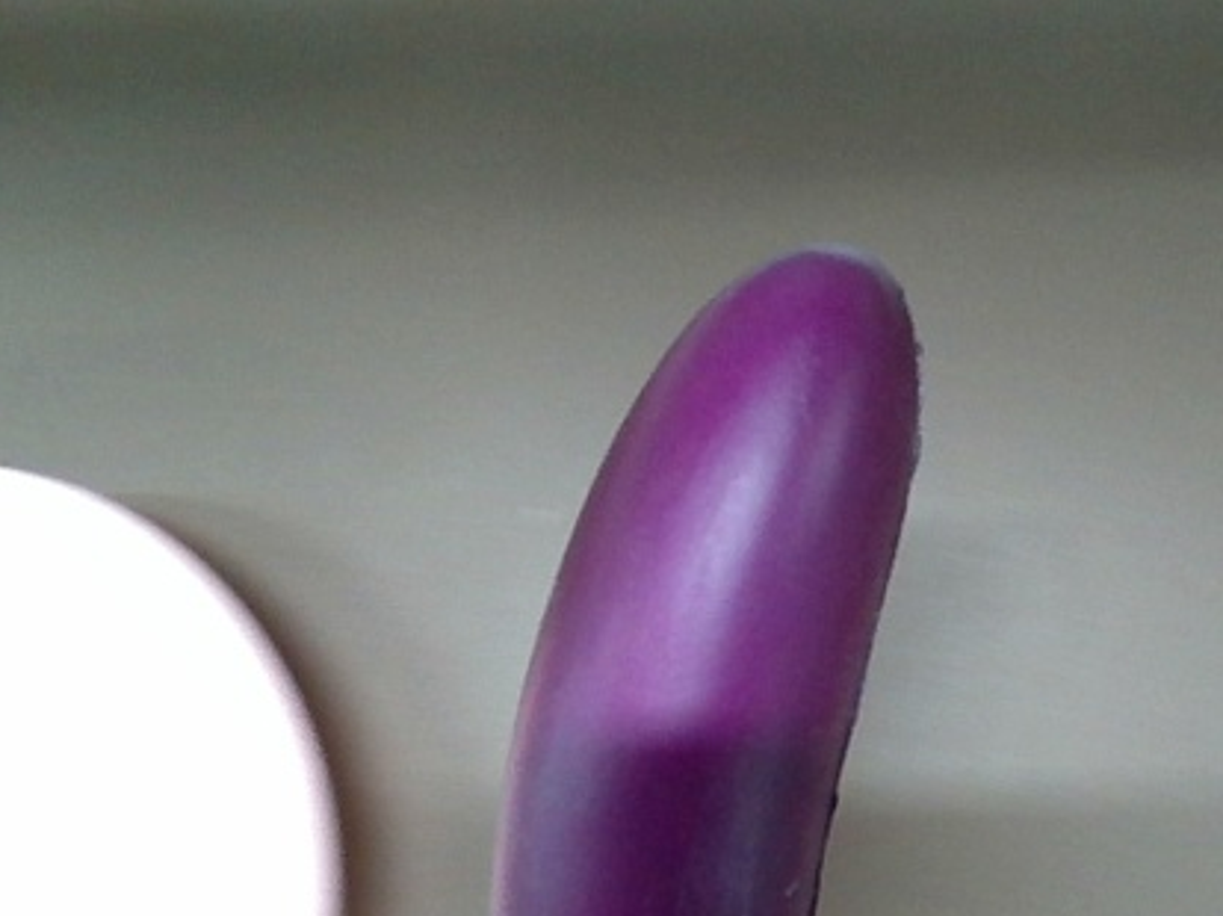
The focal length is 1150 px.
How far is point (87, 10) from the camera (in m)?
0.30
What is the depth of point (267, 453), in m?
0.28
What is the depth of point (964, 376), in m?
0.27
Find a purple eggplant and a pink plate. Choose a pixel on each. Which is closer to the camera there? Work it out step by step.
Purple eggplant: pixel (701, 651), depth ≈ 10.5 cm
Pink plate: pixel (51, 852), depth ≈ 26.6 cm
Compare the depths: 10.5 < 26.6
Answer: purple eggplant
